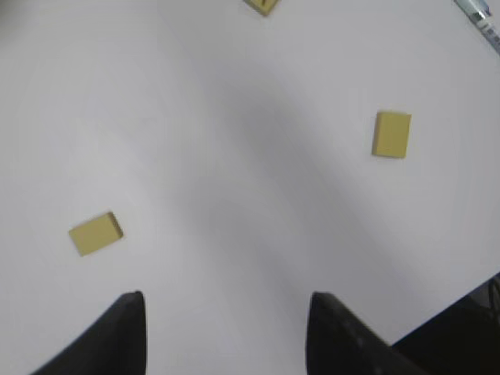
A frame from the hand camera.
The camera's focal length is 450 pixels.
### Is the yellow eraser located at 94,234 at a distance of less than 370 millimeters from the tips of the gripper fingers?
Yes.

### Distance from the end of the fingers to the pen located at 494,32, please. (Unit: mm)
Around 324 millimeters.

